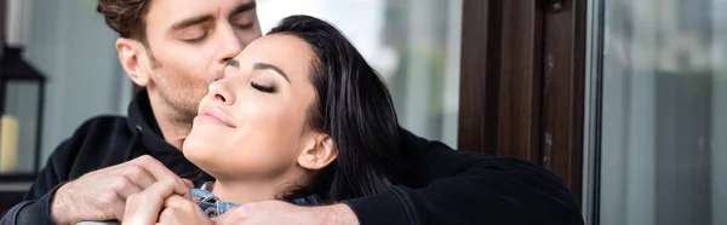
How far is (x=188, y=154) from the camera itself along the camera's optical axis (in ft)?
4.20

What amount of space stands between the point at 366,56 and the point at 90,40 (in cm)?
119

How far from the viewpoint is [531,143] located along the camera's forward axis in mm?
1833

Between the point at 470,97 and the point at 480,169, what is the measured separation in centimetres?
63

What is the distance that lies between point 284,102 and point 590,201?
2.46ft

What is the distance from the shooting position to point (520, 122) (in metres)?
1.86

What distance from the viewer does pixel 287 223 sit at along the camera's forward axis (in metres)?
1.16

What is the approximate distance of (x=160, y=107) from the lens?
190 centimetres

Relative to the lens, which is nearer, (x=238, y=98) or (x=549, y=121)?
(x=238, y=98)

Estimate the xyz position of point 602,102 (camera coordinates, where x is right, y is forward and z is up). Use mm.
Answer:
(452, 1812, 19)

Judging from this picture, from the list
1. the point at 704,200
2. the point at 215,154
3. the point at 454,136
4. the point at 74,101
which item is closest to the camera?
the point at 215,154

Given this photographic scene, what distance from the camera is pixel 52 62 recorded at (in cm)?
326

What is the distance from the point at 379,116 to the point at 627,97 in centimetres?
62

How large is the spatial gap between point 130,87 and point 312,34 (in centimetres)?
180

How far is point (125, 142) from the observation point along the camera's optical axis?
1.90 meters

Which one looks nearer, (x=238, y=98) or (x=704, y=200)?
(x=238, y=98)

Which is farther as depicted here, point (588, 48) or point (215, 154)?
point (588, 48)

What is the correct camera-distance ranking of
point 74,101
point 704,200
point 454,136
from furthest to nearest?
point 74,101 → point 454,136 → point 704,200

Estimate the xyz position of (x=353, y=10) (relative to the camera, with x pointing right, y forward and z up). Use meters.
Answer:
(-0.03, 2.51, 0.27)

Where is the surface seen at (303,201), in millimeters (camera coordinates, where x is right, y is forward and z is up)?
(-85, 1353, -126)

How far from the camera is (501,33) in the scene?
1.90m

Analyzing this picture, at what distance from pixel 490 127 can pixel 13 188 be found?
157cm

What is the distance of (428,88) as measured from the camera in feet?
7.59
